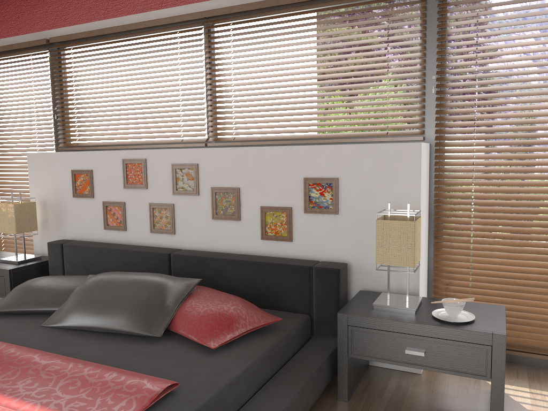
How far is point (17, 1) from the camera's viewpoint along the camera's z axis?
362 centimetres

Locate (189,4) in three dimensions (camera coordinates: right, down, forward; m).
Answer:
(-0.53, -1.26, 2.98)

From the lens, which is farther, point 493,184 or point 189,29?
point 189,29

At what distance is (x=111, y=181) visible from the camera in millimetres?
3276

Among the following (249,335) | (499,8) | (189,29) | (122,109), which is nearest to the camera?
(249,335)

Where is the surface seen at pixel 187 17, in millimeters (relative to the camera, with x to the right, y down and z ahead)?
(-582, -1256, 3178)

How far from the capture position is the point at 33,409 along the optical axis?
5.11 feet

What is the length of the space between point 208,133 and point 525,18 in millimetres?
1979

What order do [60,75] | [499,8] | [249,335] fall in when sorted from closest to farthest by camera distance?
1. [249,335]
2. [499,8]
3. [60,75]

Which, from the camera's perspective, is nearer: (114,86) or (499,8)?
(499,8)

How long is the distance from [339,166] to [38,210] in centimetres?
241

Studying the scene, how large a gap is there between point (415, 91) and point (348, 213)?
0.80 meters

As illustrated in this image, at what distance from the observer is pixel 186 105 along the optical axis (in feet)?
10.7

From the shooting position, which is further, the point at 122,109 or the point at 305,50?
the point at 122,109

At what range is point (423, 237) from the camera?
8.31 feet

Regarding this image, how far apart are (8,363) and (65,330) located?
0.44m

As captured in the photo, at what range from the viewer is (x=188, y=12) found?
10.3ft

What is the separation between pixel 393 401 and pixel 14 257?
9.19ft

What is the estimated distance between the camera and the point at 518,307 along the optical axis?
2.52 metres

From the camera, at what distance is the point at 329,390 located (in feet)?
7.62

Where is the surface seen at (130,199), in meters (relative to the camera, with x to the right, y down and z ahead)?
(-0.97, -0.04, 3.22)

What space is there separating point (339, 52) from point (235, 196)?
1063 millimetres

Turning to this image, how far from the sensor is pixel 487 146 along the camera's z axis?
2552 mm
